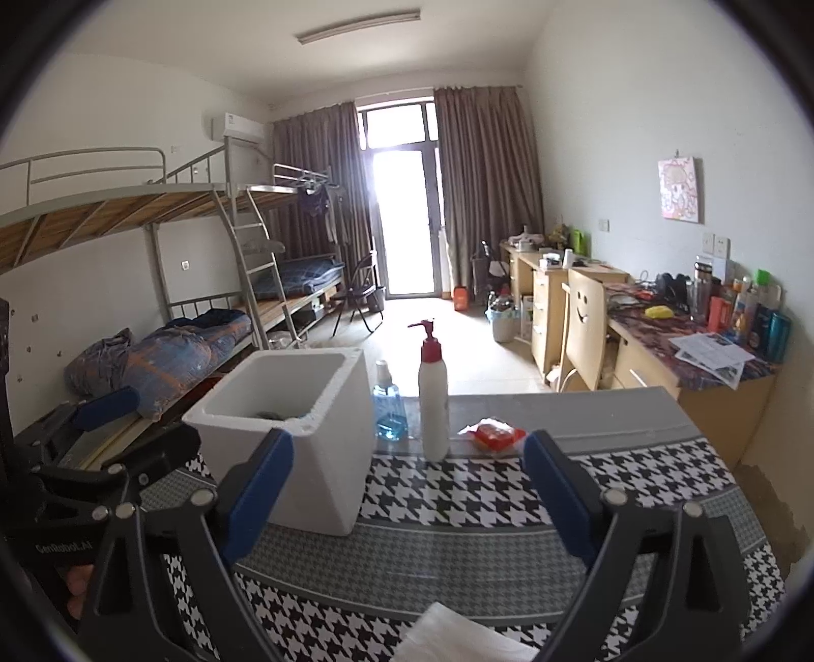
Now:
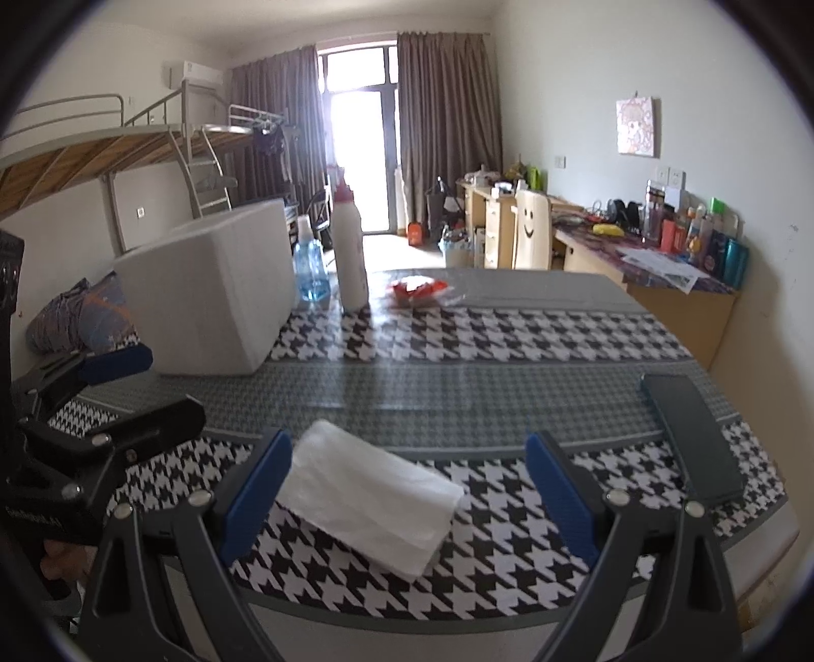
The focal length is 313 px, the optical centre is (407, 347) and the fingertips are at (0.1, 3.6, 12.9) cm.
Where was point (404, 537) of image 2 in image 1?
out of view
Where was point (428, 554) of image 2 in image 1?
out of view
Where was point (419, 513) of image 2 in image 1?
out of view
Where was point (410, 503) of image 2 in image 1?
out of view
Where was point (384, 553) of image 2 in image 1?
out of view
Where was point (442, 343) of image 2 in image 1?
[524, 505]
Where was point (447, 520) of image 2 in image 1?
out of view
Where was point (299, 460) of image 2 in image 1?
[416, 639]
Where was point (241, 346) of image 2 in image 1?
[337, 515]
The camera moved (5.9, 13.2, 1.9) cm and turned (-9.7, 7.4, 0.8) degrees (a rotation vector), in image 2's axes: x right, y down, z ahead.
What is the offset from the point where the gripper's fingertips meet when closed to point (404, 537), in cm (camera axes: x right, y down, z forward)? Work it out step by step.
Same point in image 1: out of view, so can't triangulate
Estimated depth ≈ 14.8 cm
Right of the camera ≈ -0.2 cm
Down from the camera ≈ 10.3 cm
Offset = (right, down, depth) - fingertips = (-0.2, 10.3, 14.8) - (0.1, 3.6, 12.9) = (-0.3, 6.7, 1.9) cm
Would closing now pinch that exact spot? no
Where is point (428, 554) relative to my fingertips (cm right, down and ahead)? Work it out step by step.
Same point in image 1: out of view, so can't triangulate
Estimated depth ≈ 13.9 cm
Right of the camera ≈ 1.1 cm
Down from the camera ≈ 11.0 cm
Offset = (right, down, depth) - fingertips = (1.1, 11.0, 13.9) - (0.1, 3.6, 12.9) = (1.0, 7.4, 1.0) cm
Would closing now pinch that exact spot? no
